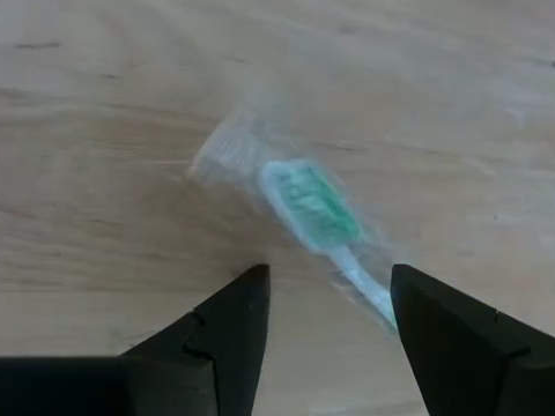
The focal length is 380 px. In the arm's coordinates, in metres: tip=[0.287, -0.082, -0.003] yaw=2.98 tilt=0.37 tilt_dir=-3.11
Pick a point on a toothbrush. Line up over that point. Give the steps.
Toothbrush: pixel (309, 206)
Where the gripper would land: (318, 267)
Gap right in the image ≈ -0.004 m
Gap up in the image ≈ 0.021 m
Image right, in the arm's axes = (cos(yaw), sin(yaw)) = (cos(2.98), sin(2.98)) = (-0.987, 0.161)
Image up, in the arm's axes = (-sin(yaw), cos(yaw)) = (-0.161, -0.987)
Move = gap right * image right + gap up * image up = -0.004 * (-0.987, 0.161) + 0.021 * (-0.161, -0.987) = (0.001, -0.021) m
New position = tip + move = (0.287, -0.082) + (0.001, -0.021) = (0.288, -0.103) m
Length of the move = sqrt(0.001^2 + (-0.021)^2) = 0.021 m
Lined up before the move (within 0.02 m)? 0.021 >= 0.02, so no
